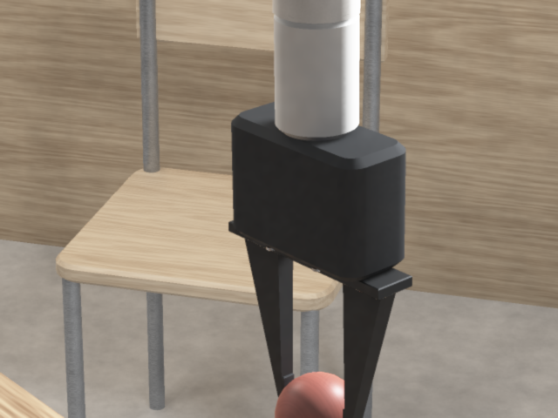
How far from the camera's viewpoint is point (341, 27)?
36.10 inches

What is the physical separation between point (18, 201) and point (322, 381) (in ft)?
10.454

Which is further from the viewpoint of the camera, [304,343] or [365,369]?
[304,343]

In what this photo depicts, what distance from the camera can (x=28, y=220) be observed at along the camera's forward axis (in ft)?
13.616

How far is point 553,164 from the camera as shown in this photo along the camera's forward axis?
3778 mm

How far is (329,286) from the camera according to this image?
9.596ft

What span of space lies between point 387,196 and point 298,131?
52mm

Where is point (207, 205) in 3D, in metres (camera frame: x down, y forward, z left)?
(-0.006, 3.202, 0.117)

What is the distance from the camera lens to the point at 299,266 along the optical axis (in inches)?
117.56

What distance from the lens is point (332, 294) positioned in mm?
2925

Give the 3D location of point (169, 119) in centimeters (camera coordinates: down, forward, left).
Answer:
(-18.1, 396.7, 22.1)

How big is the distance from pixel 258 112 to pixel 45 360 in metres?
2.760

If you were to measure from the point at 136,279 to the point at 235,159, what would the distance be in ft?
6.564

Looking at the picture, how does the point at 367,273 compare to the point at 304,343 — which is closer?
the point at 367,273

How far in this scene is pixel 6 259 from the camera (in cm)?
409.2

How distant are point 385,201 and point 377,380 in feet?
8.880

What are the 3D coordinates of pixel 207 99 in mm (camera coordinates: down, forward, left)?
(-219, 3926, 144)

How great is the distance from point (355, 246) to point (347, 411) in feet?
0.341

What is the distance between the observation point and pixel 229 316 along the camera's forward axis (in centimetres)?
385.5

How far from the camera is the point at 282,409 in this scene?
1.005 m
